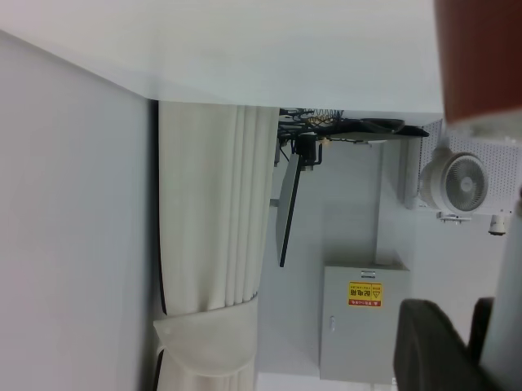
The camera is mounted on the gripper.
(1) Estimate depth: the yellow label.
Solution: Approx. 3.27 metres.
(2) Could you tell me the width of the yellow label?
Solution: Approx. 0.22 metres.
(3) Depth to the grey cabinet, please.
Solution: Approx. 3.28 metres.
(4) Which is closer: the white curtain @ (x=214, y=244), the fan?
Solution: The white curtain.
